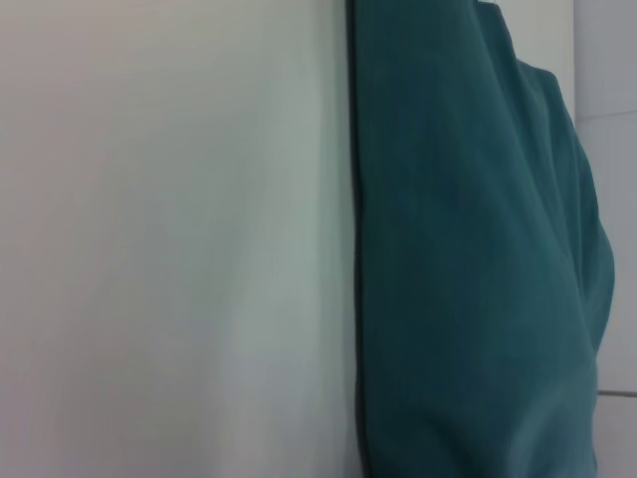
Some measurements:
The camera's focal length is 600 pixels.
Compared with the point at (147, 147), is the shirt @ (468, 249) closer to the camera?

no

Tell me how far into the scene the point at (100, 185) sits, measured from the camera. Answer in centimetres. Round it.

Depth: 11 cm.

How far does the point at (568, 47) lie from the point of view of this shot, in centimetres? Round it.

It's about 81 cm away.

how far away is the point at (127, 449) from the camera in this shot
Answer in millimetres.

Depth: 111 mm.

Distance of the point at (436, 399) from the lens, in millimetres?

Maybe 187 mm.

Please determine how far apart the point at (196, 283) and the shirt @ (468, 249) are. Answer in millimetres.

Roughly 97 mm in a straight line.

